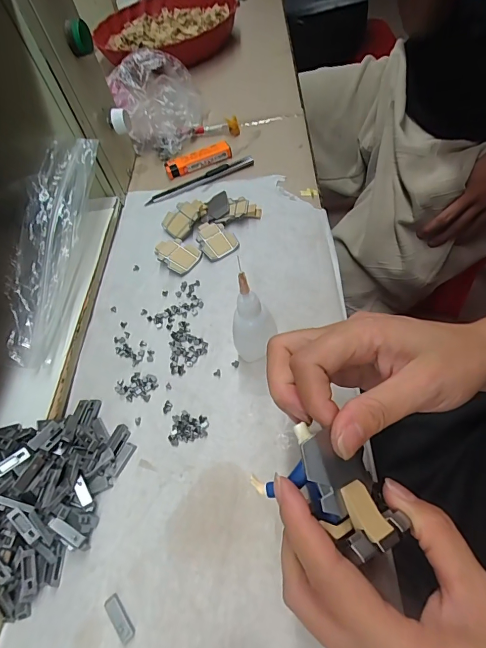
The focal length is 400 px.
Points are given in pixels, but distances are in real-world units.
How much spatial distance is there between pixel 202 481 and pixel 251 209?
0.263 m

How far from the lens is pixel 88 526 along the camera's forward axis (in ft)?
0.833

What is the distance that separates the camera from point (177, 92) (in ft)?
1.656

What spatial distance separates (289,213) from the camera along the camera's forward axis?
0.399m

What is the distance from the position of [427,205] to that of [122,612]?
589 mm

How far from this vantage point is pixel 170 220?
410mm

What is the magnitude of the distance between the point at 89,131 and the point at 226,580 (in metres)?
0.397

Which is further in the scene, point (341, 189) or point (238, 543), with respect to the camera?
point (341, 189)

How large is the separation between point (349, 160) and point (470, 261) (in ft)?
0.891

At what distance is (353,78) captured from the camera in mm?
698

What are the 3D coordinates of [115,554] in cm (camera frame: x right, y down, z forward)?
(-8.0, 14.4, 24.9)

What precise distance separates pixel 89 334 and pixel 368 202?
51.4 cm

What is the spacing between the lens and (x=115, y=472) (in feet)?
0.911

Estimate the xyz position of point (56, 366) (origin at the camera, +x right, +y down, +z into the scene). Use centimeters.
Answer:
(-14.7, 3.4, 31.3)

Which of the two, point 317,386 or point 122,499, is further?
point 122,499

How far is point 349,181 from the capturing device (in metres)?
0.749

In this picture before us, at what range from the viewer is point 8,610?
0.770 feet

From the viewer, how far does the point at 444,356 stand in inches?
7.43

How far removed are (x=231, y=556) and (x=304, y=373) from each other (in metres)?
0.135

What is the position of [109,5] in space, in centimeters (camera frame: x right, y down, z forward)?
(-22.9, -54.6, 68.3)

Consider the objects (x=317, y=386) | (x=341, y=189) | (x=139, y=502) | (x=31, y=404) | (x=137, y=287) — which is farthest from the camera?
(x=341, y=189)

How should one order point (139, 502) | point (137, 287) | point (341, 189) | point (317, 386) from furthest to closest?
point (341, 189)
point (137, 287)
point (139, 502)
point (317, 386)

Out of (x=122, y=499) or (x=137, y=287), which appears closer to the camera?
(x=122, y=499)
